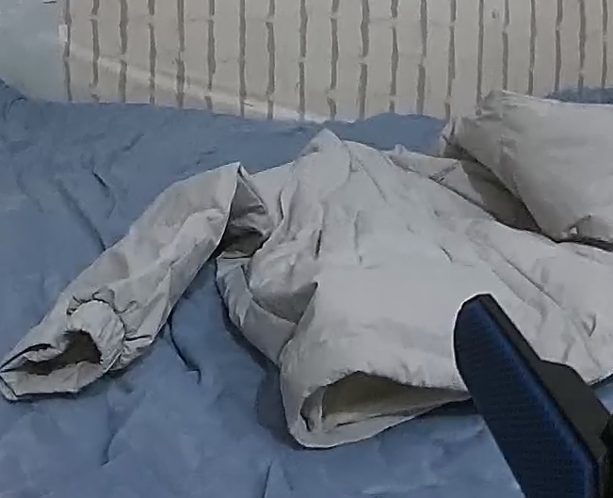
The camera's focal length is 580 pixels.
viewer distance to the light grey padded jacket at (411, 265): 49.6 centimetres
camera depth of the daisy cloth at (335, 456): Not in this picture
